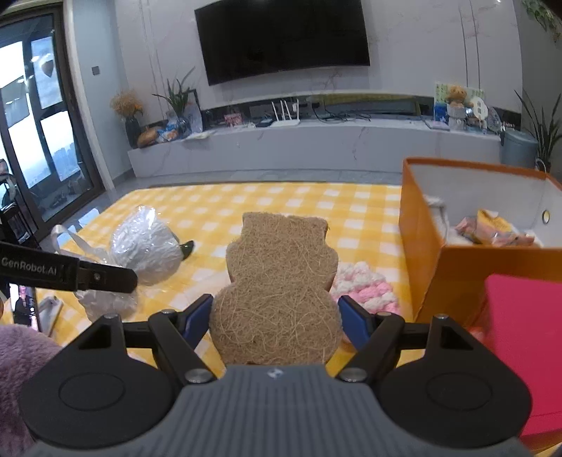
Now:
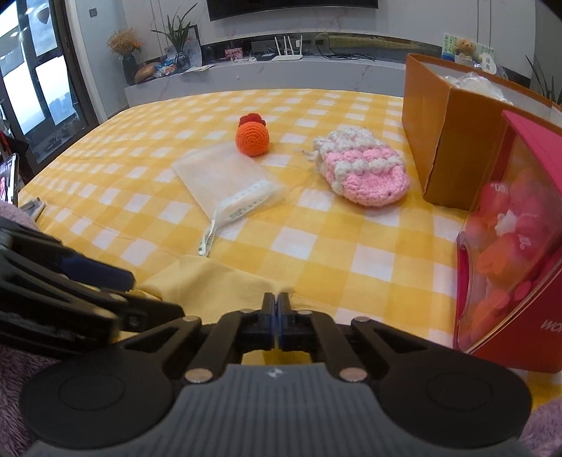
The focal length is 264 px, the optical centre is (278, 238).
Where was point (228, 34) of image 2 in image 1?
[227, 99]
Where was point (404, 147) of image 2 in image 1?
[400, 262]
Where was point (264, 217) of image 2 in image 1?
hidden
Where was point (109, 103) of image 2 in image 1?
[113, 165]
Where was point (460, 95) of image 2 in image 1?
[450, 251]
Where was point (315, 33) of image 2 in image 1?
[311, 95]
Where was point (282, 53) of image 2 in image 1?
[280, 118]
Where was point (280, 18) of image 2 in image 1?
[276, 82]
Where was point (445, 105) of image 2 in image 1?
[436, 260]
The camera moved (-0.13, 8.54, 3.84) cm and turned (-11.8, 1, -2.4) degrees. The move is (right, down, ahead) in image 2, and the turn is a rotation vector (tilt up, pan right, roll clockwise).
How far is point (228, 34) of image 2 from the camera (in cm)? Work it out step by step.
In image 1: (227, 99)
Lens distortion: too large to triangulate
Depth by eye: about 155.4 cm
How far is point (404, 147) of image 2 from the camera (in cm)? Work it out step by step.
In image 1: (400, 262)
Lens distortion: too large to triangulate
Depth by eye: about 29.0 cm
